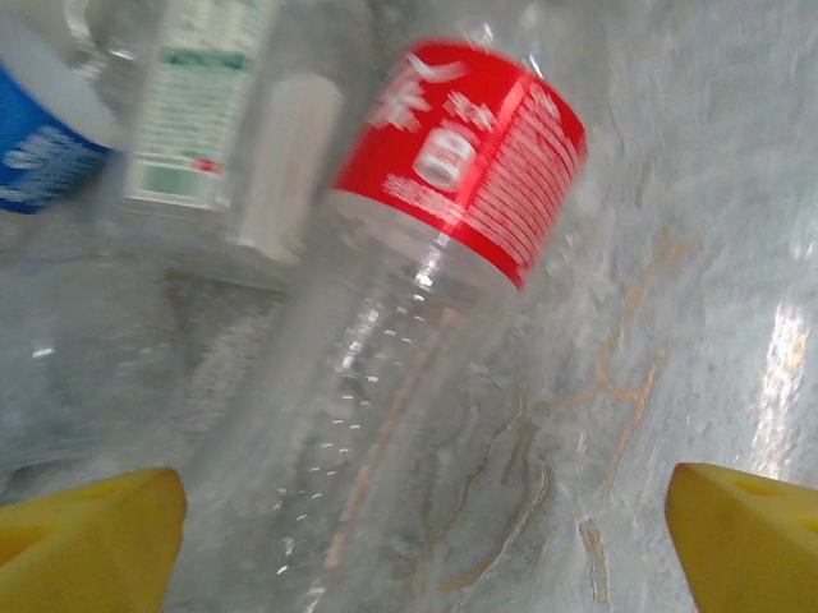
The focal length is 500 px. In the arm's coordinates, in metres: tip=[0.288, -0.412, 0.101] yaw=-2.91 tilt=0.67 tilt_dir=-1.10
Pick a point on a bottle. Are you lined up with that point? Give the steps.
Bottle: pixel (430, 226)
Spot straight below the gripper: (465, 457)
Offset right in the picture: about -0.001 m
Offset up in the picture: about 0.058 m
Picture right, in the arm's axes = (cos(yaw), sin(yaw)) = (cos(-2.91), sin(-2.91)) = (-0.973, -0.230)
Picture up, in the arm's axes = (-sin(yaw), cos(yaw)) = (0.230, -0.973)
Move = offset right * picture right + offset up * picture up = -0.001 * (-0.973, -0.230) + 0.058 * (0.230, -0.973) = (0.014, -0.056) m
New position = tip + move = (0.288, -0.412) + (0.014, -0.056) = (0.302, -0.468) m
Length of the move = sqrt(0.014^2 + (-0.056)^2) = 0.058 m
Lined up (within 0.02 m)? 0.058 >= 0.02, so no
